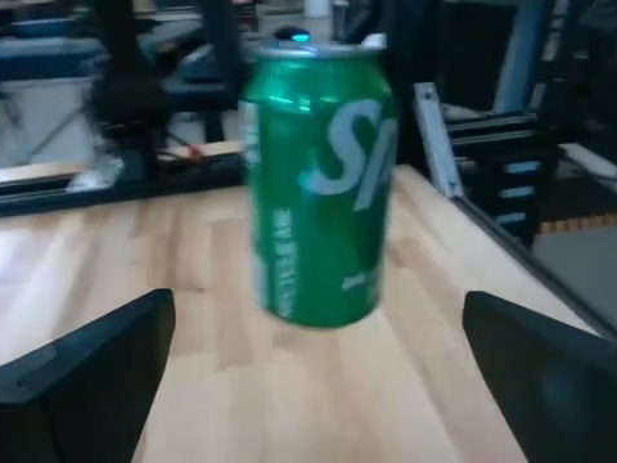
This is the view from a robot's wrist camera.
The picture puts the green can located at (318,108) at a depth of 14.8 cm.
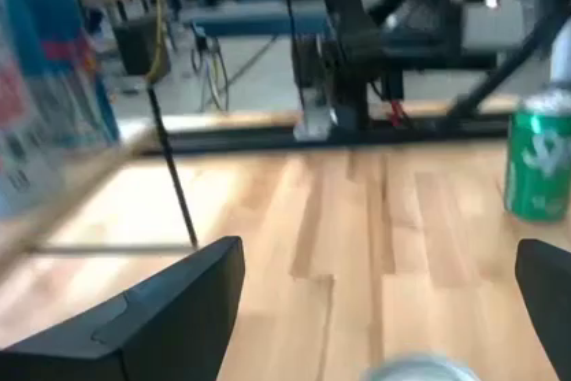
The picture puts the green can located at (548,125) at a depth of 39.9 cm.
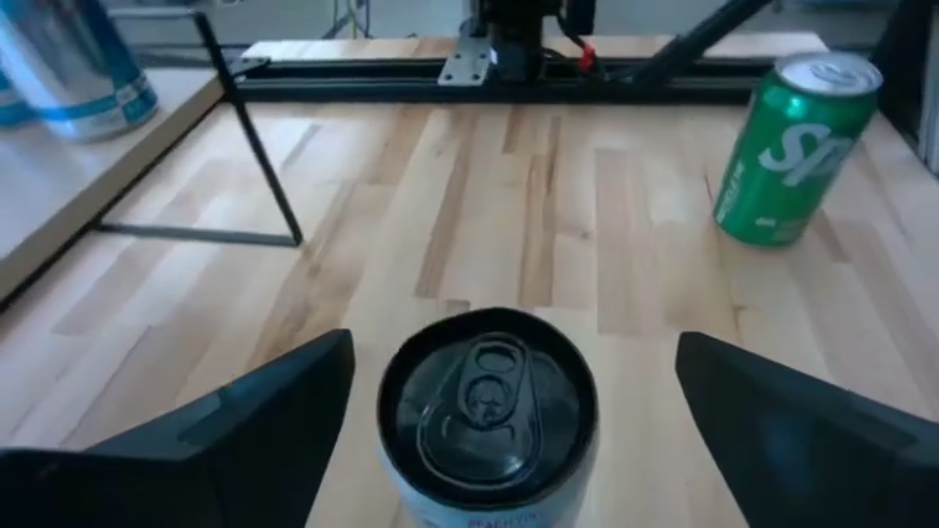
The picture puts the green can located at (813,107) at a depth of 27.0 cm.
